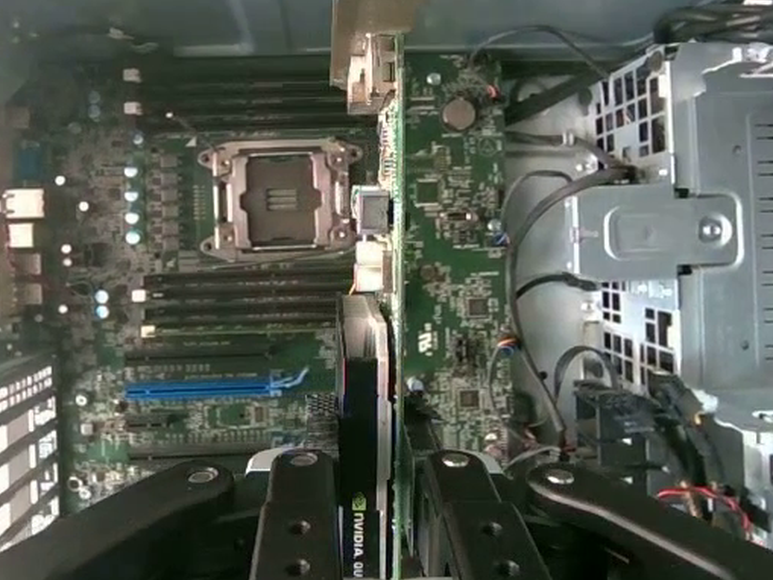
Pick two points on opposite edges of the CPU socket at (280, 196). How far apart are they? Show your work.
Actual size ≈ 7.2 cm
Edges: (280, 139), (282, 255)
Size in the image = sqrt((282 - 280)^2 + (255 - 139)^2) = 116 px
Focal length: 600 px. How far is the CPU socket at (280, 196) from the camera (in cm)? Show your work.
Distance = focal length * actual size / size in the image = 600 * 7.2 / 116 = 37.2 cm
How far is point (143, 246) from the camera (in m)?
0.375
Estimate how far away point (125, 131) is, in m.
0.375
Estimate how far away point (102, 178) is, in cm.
37.5
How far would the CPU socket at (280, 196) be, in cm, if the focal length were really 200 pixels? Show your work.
Distance = focal length * actual size / size in the image = 200 * 7.2 / 116 = 12.4 cm
